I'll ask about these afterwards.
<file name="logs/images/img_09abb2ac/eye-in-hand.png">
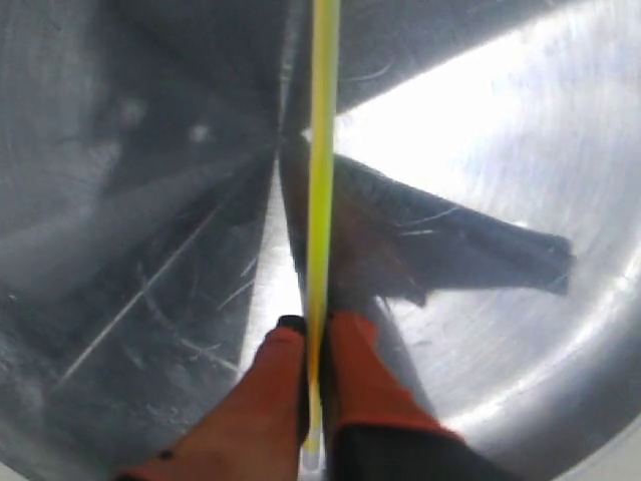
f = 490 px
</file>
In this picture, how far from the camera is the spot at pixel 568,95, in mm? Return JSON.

{"estimate_mm": 124}

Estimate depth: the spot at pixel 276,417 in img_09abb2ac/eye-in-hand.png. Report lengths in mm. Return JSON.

{"estimate_mm": 75}

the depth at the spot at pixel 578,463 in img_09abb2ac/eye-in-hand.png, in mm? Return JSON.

{"estimate_mm": 155}

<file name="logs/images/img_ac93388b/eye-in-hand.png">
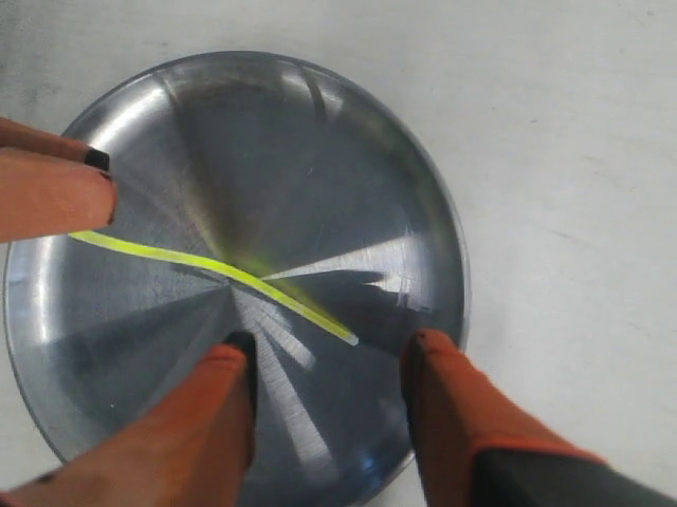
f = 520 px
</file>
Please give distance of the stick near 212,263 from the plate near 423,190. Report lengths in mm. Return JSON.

{"estimate_mm": 122}

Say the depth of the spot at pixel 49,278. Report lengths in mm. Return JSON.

{"estimate_mm": 297}

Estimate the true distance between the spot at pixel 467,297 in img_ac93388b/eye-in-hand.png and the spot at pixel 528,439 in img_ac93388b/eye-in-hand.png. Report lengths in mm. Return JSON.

{"estimate_mm": 195}

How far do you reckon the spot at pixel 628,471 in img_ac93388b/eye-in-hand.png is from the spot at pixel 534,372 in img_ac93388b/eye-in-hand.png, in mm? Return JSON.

{"estimate_mm": 63}

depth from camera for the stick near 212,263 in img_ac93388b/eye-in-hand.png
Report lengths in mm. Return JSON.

{"estimate_mm": 290}

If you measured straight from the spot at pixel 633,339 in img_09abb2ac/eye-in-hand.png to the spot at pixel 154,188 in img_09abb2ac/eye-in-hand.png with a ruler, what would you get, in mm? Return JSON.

{"estimate_mm": 139}

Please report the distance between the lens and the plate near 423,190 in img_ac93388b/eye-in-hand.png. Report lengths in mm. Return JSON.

{"estimate_mm": 267}

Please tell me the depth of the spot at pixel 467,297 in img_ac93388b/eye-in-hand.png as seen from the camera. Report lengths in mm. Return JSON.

{"estimate_mm": 265}

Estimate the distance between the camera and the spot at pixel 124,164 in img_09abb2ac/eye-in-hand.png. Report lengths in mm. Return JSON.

{"estimate_mm": 129}

